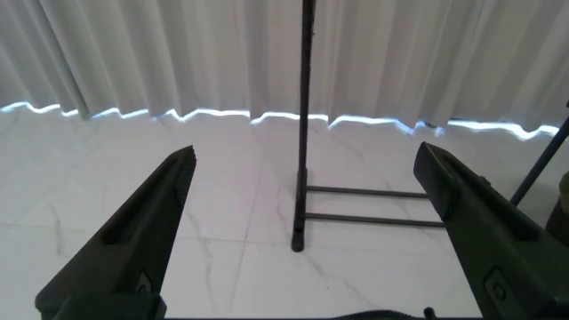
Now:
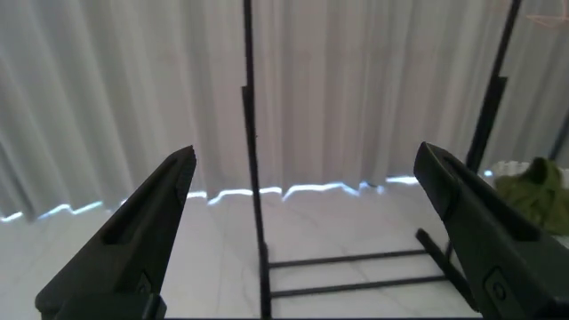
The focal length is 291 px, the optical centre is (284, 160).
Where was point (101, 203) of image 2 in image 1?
[148, 111]
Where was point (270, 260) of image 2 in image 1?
[308, 184]
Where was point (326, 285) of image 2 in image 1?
[364, 216]
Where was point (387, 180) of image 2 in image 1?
[449, 122]
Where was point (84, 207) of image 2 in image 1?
[132, 113]
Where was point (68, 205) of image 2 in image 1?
[117, 110]
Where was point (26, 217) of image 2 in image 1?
[81, 115]
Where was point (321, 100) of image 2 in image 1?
[389, 17]
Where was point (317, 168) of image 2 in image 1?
[371, 102]
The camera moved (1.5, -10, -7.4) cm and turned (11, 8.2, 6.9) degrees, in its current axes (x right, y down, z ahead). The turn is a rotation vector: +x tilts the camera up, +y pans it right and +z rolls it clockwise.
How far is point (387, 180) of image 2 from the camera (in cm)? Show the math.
In image 1: (449, 122)
Lens distortion: small
Corrected for the turn = (449, 122) rotated by (-11, -8.2, -6.9) degrees = (394, 163)
Parallax in y = 163 - 180 = -17 px
Pixels from centre = 163 - 160 = 3 px
Depth = (focal length · move down - pixels from centre · move ahead) / parallax = (291 · (-10) - 3 · (-7.4)) / (-17) = (-2910 - (-22.2)) / (-17) = -2887.8 / (-17) = 169.9 cm
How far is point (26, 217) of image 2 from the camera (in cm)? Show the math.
In image 1: (81, 115)
Lens distortion: too large to triangulate
Depth ≈ 140.8 cm
